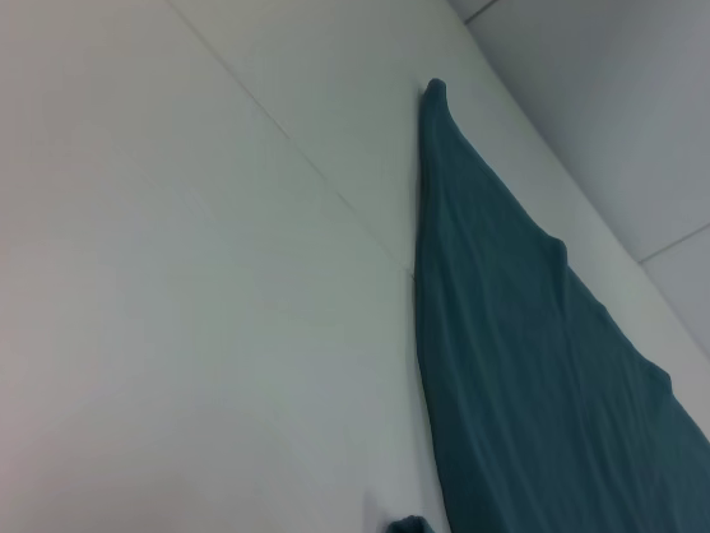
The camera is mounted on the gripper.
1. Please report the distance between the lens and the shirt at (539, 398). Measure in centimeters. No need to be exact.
Roughly 45 cm.
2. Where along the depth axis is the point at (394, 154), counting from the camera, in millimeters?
Roughly 474 mm.
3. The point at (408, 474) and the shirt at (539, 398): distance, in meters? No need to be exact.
Roughly 0.18 m.
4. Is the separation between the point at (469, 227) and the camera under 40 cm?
No.
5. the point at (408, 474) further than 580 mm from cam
No.
